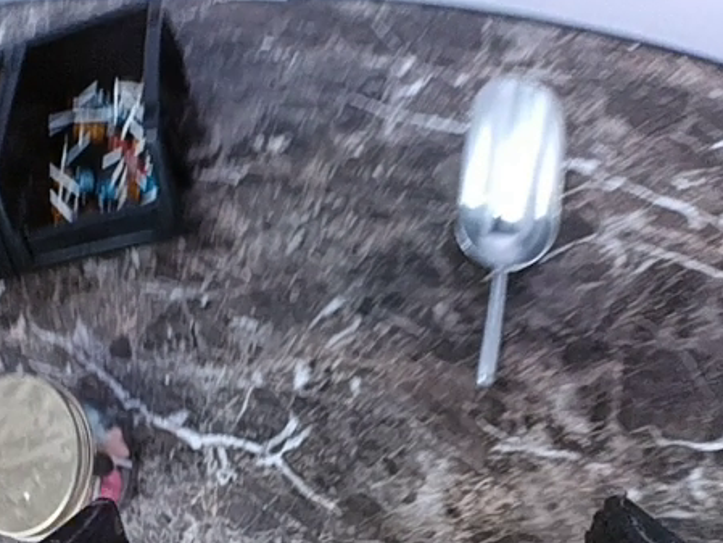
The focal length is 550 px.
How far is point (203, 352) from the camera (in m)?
0.31
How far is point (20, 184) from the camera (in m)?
0.31
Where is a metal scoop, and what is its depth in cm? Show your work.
Pixel: (512, 160)
Edge pixels: (457, 228), (555, 237)
Size in the image = sqrt((555 - 457)**2 + (237 - 228)**2) = 98 px
True size ~ 5.5 cm
Distance from the camera = focal length * true size / size in the image = 550 * 5.5 / 98 = 30.9 cm
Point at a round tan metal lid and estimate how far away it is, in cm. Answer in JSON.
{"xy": [20, 450], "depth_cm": 22.5}
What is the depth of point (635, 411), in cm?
27.9
